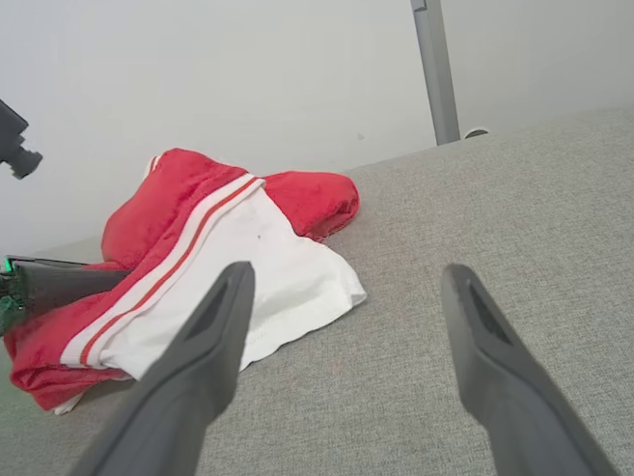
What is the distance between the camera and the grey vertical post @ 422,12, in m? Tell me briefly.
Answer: In camera coordinates, the grey vertical post @ 422,12 has a depth of 0.568 m.
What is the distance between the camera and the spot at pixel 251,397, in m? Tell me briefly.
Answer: In camera coordinates, the spot at pixel 251,397 has a depth of 0.247 m.
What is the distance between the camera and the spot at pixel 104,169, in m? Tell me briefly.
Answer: In camera coordinates, the spot at pixel 104,169 has a depth of 0.669 m.
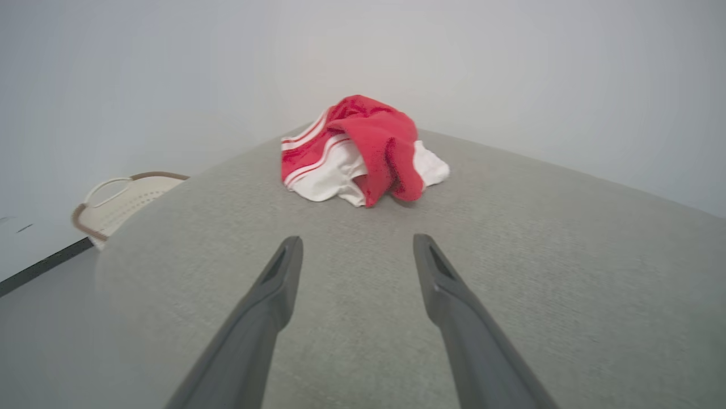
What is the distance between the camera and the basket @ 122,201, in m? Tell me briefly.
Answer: In camera coordinates, the basket @ 122,201 has a depth of 0.744 m.
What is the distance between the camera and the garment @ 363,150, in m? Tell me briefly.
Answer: In camera coordinates, the garment @ 363,150 has a depth of 0.270 m.
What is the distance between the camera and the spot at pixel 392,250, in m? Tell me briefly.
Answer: In camera coordinates, the spot at pixel 392,250 has a depth of 0.260 m.
